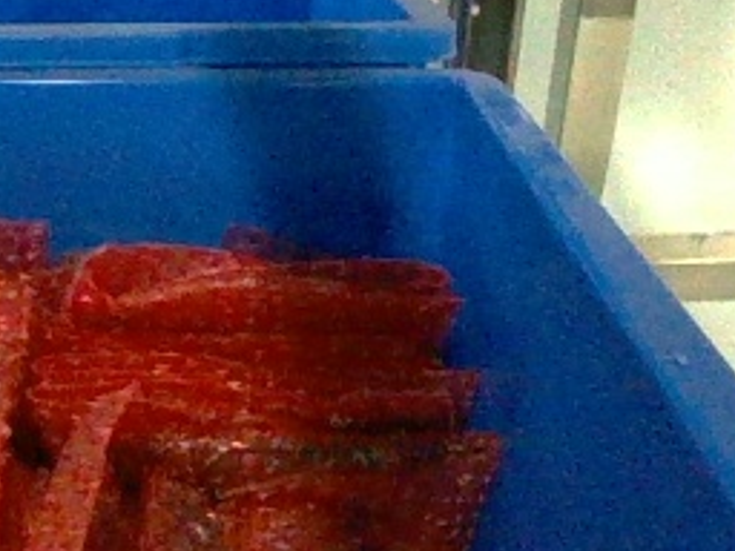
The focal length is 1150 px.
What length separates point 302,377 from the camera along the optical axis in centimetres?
38.9

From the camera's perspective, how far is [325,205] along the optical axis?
49.3 cm

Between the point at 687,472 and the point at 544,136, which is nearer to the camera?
the point at 687,472

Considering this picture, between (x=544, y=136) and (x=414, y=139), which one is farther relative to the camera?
(x=414, y=139)

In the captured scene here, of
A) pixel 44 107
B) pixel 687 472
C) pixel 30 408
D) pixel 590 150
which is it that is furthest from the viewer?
pixel 590 150

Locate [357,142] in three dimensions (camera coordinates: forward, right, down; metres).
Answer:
(0.484, -0.005, -0.056)

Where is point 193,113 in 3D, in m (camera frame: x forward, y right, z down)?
(0.470, -0.072, -0.067)

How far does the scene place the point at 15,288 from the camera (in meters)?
0.40

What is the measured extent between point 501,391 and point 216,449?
0.09 m

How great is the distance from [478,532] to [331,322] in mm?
86

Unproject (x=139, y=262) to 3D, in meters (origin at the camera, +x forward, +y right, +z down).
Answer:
(0.388, -0.078, -0.004)

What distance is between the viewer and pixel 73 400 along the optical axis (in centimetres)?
36.8

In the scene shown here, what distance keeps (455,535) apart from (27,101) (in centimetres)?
23.9

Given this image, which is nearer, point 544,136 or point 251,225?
point 544,136

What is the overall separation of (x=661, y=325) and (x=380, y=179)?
230mm

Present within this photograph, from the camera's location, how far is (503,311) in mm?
381

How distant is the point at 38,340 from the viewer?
392 mm

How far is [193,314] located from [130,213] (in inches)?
4.19

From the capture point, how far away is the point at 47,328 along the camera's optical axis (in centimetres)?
39.8

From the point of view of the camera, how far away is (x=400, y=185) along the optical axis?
491mm

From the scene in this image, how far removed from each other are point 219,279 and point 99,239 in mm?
111

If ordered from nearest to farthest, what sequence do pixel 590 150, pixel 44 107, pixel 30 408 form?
pixel 30 408 → pixel 44 107 → pixel 590 150

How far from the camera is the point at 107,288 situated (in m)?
0.38
